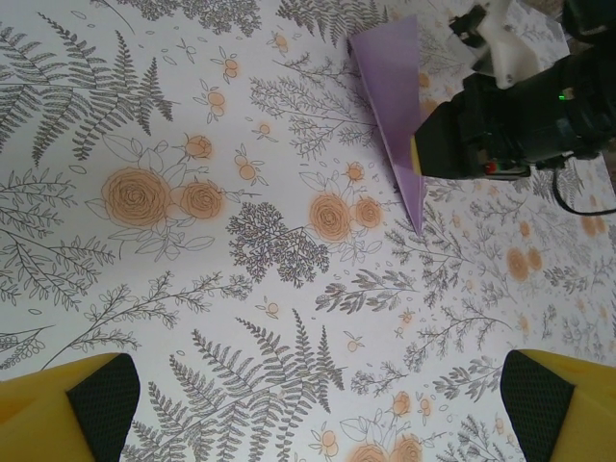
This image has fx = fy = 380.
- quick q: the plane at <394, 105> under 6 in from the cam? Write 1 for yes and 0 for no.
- 0
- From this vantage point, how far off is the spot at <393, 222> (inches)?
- approximately 13.7 in
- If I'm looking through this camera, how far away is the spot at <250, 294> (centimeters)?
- approximately 26.1 cm
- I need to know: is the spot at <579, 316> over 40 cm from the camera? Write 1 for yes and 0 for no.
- 1
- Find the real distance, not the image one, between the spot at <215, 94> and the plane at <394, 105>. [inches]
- approximately 6.9 in
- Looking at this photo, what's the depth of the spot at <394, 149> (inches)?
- approximately 14.1 in
